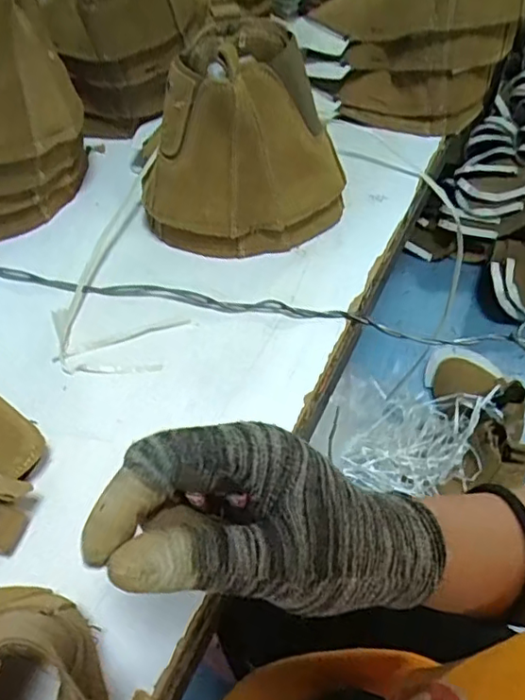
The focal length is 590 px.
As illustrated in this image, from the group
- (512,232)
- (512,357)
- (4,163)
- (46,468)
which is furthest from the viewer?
(512,232)

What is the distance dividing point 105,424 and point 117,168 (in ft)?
1.032

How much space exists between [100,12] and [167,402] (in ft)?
1.174

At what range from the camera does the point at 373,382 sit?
133.5cm

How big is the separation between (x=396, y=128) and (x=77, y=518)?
528 millimetres

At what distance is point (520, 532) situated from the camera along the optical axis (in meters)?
0.282

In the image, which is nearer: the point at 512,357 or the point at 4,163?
the point at 4,163

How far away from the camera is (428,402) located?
1.283 m

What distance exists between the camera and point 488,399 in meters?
1.189

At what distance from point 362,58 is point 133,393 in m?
0.461

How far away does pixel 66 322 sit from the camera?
0.461 metres

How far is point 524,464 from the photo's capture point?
1075mm

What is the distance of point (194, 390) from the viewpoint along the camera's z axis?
1.384 feet

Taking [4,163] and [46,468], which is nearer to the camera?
[46,468]

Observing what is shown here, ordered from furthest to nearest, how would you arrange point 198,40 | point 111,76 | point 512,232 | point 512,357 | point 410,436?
point 512,232, point 512,357, point 410,436, point 111,76, point 198,40

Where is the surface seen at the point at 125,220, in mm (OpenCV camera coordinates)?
(-129, -121, 552)

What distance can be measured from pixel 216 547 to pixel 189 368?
0.231m

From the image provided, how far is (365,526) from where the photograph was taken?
23.9 cm

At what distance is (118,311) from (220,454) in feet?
0.911

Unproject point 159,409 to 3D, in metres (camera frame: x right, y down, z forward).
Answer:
(-0.072, 0.042, 0.412)

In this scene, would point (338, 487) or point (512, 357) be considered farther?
point (512, 357)

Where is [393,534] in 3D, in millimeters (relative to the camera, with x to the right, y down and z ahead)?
(56, 78, 252)

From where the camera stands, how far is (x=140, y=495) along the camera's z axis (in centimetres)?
21.0
